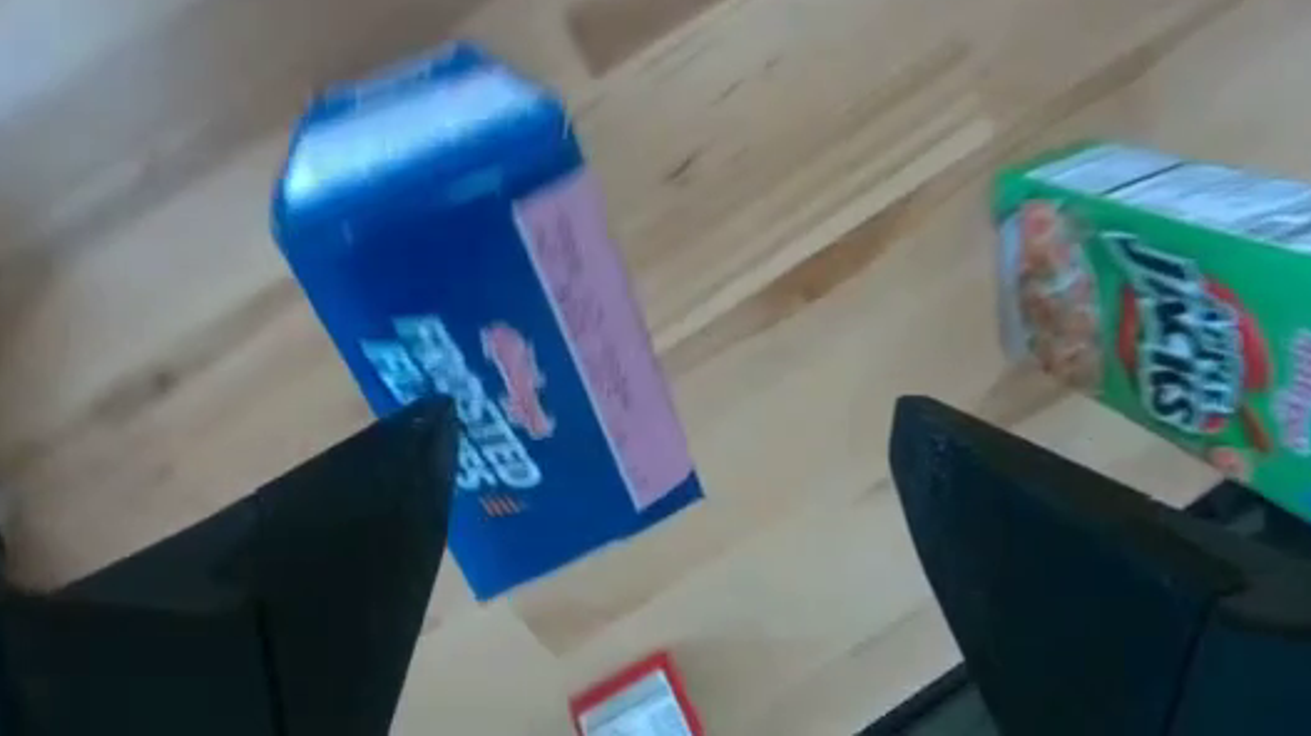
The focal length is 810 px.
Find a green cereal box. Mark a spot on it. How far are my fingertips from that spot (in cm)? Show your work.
Where the fingertips would meet: pixel (687, 436), depth ≈ 11.0 cm
Green cereal box: pixel (1200, 277), depth ≈ 21.4 cm
Ahead = object depth - fingertip depth = 21.4 - 11.0 = 10.4 cm
Right of the fingertips ≈ 14.7 cm
Down from the fingertips ≈ -2.4 cm
Distance = √(ahead² + right² + down²) = √(10.4² + 14.7² + (-2.4)²) = 18.2 cm
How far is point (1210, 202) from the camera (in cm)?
22.2
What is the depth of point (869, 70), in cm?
25.0
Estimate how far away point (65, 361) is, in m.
0.215
